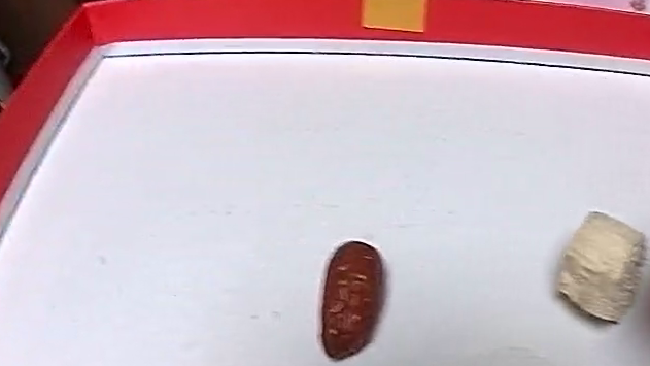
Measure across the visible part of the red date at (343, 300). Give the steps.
Real span ≈ 1.7 cm
Opposite edges: (321, 296), (385, 308)
Apparent span = sqrt((385 - 321)^2 + (308 - 296)^2) = 65 px
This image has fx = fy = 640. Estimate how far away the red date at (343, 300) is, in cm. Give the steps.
Depth = focal length * real span / apparent span = 640 * 1.7 / 65 = 16.7 cm
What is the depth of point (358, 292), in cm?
16.3
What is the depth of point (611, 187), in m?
0.21
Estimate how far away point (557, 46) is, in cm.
24.6
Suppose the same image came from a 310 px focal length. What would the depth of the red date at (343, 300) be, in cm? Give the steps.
Depth = focal length * real span / apparent span = 310 * 1.7 / 65 = 8.1 cm
